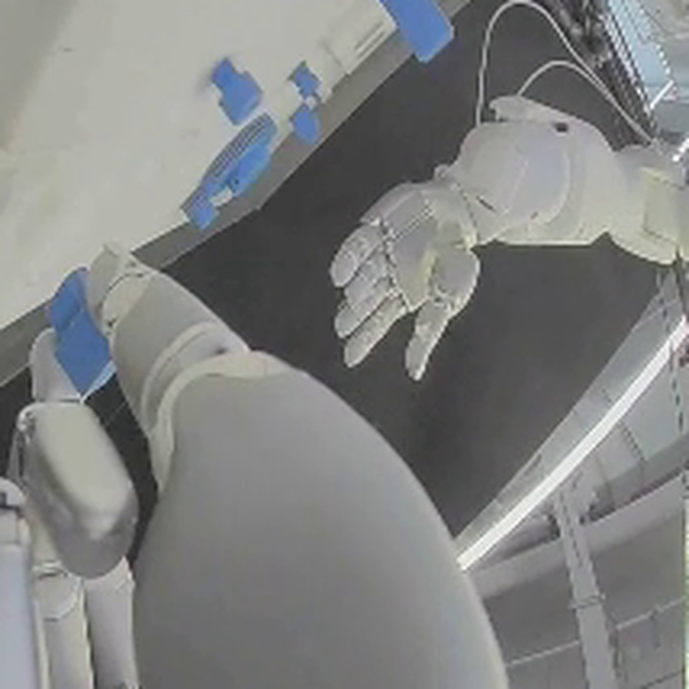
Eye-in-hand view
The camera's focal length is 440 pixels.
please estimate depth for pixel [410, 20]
13.7 cm
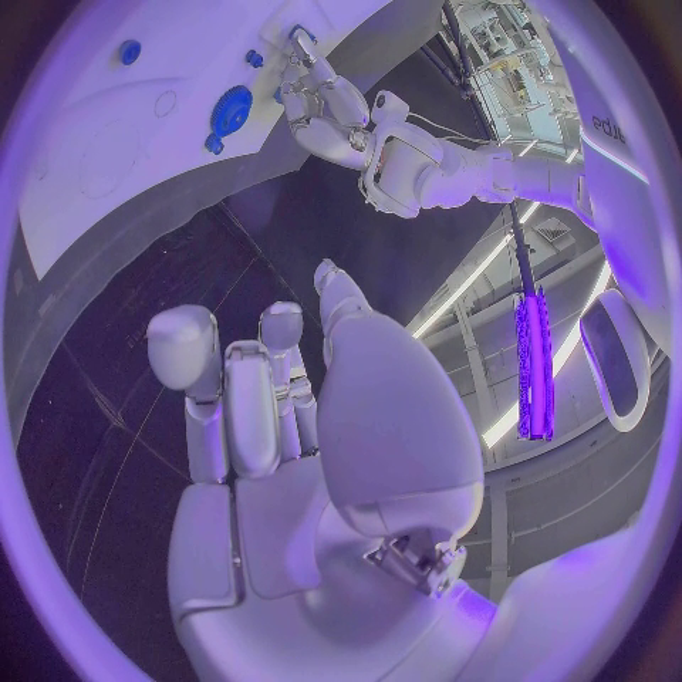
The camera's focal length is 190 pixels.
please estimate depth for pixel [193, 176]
20.1 cm
